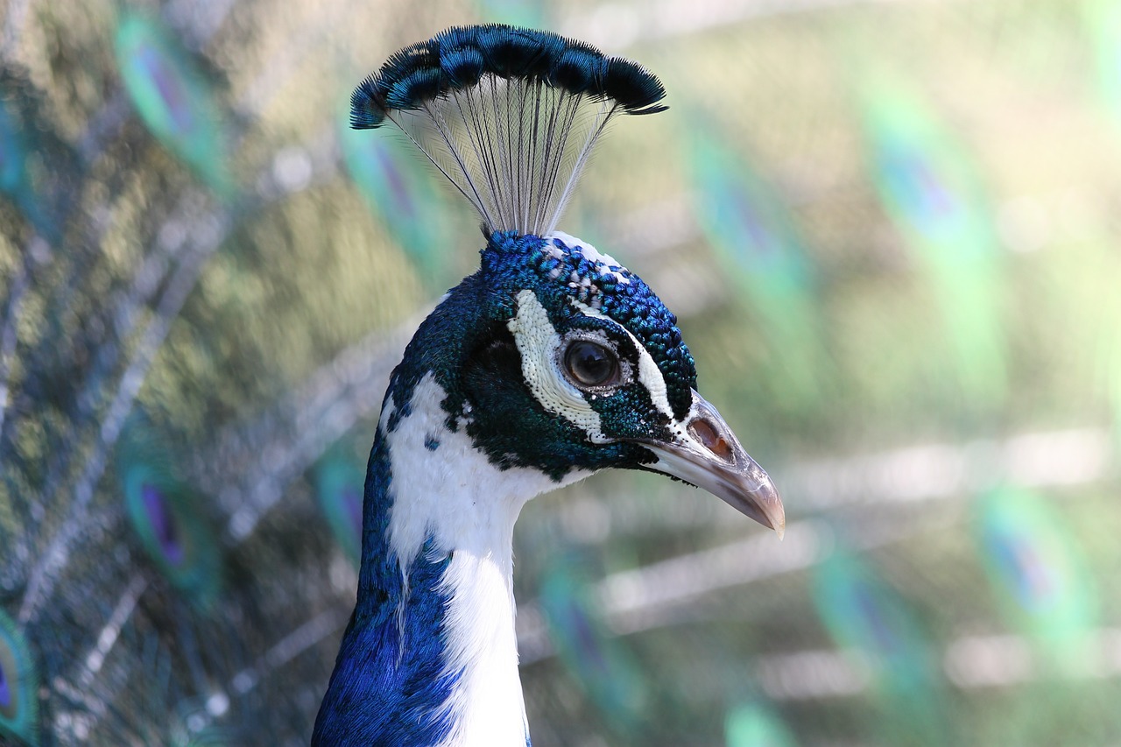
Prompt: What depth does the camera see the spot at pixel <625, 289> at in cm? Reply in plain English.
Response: I'd estimate 50.6 cm.

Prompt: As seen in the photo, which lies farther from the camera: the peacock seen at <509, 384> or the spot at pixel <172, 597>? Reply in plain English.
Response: The spot at pixel <172, 597> is deeper.

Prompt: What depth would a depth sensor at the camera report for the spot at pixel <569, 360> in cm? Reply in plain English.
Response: Approximately 51.3 cm.

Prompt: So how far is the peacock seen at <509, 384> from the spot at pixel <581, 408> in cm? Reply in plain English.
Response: My estimate is 2.2 cm.

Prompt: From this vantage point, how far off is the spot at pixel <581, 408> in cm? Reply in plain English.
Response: That's 51.4 cm.

